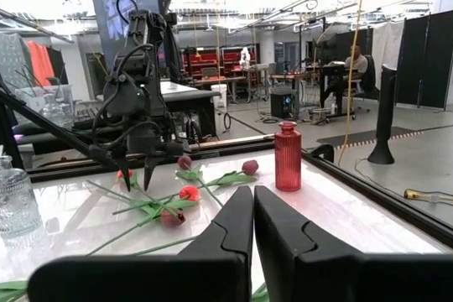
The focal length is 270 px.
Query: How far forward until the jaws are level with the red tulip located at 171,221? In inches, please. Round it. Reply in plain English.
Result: Along the gripper's pointing direction, the red tulip located at 171,221 lies ahead of the fingertips by 11 inches.
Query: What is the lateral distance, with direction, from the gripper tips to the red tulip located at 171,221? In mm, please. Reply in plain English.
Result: The left-right offset of the red tulip located at 171,221 with respect to the end effector is 99 millimetres to the left.
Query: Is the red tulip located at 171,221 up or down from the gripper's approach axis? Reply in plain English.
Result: To aim directly at the red tulip located at 171,221, the end effector must shift, in its own frame, down.
